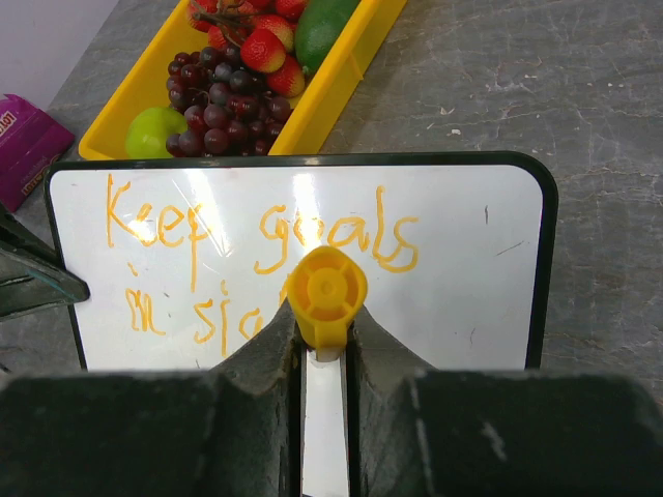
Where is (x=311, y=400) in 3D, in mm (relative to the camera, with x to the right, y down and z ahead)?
(-10, 83, 222)

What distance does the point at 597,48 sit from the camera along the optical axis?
0.324m

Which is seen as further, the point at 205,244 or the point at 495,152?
the point at 205,244

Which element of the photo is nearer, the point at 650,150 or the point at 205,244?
the point at 205,244

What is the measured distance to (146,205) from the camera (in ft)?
0.772

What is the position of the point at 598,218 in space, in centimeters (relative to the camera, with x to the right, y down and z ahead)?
(18.5, -2.1, 27.6)

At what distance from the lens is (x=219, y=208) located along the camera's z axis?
21.8 cm

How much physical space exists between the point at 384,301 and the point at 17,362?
429 millimetres

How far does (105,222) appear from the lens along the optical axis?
9.90 inches

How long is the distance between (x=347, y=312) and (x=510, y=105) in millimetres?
317

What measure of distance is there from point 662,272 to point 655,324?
0.112ft

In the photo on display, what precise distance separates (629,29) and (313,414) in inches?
14.87

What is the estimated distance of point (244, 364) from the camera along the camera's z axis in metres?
0.082

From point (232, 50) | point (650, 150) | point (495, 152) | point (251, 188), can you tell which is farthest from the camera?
point (232, 50)

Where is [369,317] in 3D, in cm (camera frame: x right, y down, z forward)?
(1.1, 1.9, 11.4)

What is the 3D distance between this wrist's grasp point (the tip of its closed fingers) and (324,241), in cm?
5.5

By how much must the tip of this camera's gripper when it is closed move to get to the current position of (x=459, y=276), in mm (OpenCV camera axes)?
(60, -6, 31)

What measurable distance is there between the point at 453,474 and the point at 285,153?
12.10 inches

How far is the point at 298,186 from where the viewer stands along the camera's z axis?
0.198 m

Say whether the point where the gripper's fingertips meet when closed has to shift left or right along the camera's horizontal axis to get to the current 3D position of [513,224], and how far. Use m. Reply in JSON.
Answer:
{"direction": "right", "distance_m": 0.079}

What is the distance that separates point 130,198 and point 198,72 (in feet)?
0.741

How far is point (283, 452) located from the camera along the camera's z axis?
64 mm

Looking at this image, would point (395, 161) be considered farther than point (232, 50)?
No

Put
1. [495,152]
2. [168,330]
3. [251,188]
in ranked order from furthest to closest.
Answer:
[168,330] > [251,188] > [495,152]

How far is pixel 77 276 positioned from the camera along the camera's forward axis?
27.3 cm

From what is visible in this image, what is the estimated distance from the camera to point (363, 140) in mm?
372

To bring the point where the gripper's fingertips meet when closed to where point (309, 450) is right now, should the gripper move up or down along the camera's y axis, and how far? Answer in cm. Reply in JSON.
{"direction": "down", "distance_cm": 9.8}
